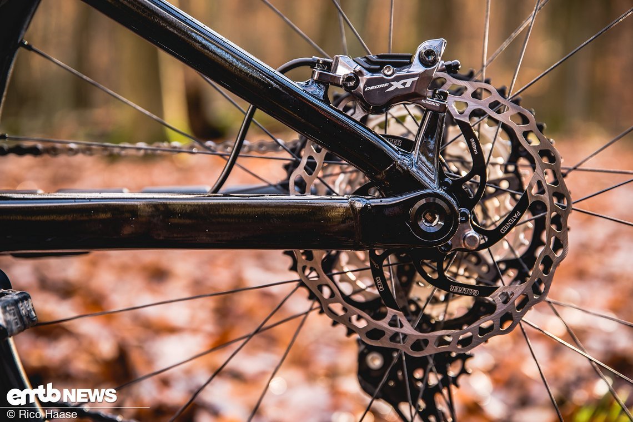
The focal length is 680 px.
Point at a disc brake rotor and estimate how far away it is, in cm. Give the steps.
Position in the image: (451, 268)
Opposite edges: (356, 331), (539, 128)
Apparent size = sqrt((539 - 356)^2 + (331 - 128)^2) = 273 px
Physical size: about 19.6 cm
Depth = focal length * physical size / apparent size = 680 * 19.6 / 273 = 48.8 cm
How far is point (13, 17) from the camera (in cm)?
46.2
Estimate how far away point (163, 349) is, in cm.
71.9
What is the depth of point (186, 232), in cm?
43.3
